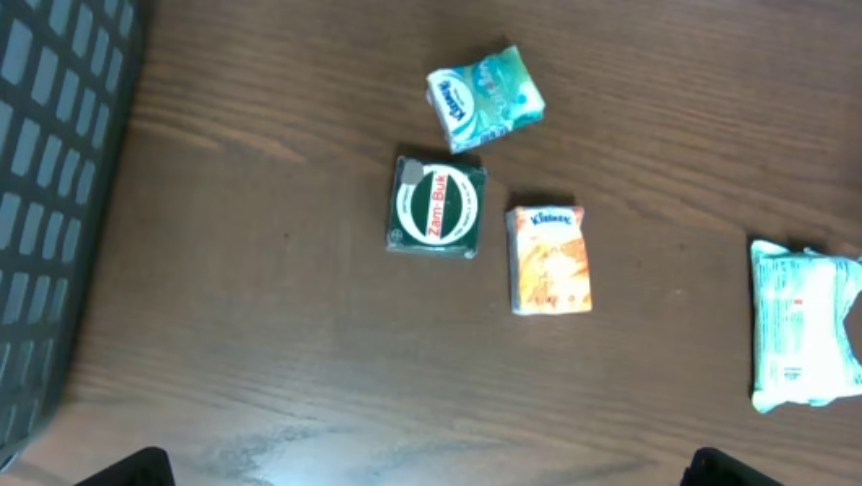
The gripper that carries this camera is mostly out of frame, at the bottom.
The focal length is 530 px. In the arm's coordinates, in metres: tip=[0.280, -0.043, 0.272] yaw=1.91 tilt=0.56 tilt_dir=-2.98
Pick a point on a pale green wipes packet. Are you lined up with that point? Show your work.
Pale green wipes packet: at (807, 285)
Spot straight below the gripper: (377, 378)
Offset right in the picture: about 0.313 m
Offset up in the picture: about 0.070 m
Picture right, in the arm's axes = (cos(yaw), sin(yaw)) = (cos(1.91), sin(1.91)) = (-0.333, 0.943)
Picture up, in the arm's axes = (-sin(yaw), cos(yaw)) = (-0.943, -0.333)
Move = offset right * picture right + offset up * picture up = 0.313 * (-0.333, 0.943) + 0.070 * (-0.943, -0.333) = (-0.170, 0.272) m
Target = tip + move = (0.280, -0.043) + (-0.170, 0.272) = (0.110, 0.229) m
Length of the move = sqrt((-0.170)^2 + 0.272^2) = 0.321 m
Lined up (within 0.02 m)? 0.321 >= 0.02, so no
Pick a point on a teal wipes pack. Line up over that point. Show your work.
Teal wipes pack: at (482, 95)
Spot straight below the gripper: (377, 378)
Offset right in the picture: about 0.067 m
Offset up in the picture: about 0.192 m
Picture right, in the arm's axes = (cos(yaw), sin(yaw)) = (cos(1.91), sin(1.91)) = (-0.333, 0.943)
Picture up, in the arm's axes = (-sin(yaw), cos(yaw)) = (-0.943, -0.333)
Move = offset right * picture right + offset up * picture up = 0.067 * (-0.333, 0.943) + 0.192 * (-0.943, -0.333) = (-0.203, -0.001) m
Target = tip + move = (0.280, -0.043) + (-0.203, -0.001) = (0.077, -0.044) m
Length of the move = sqrt((-0.203)^2 + (-0.001)^2) = 0.203 m
Lined up to begin with (within 0.02 m)? 0.203 >= 0.02, so no
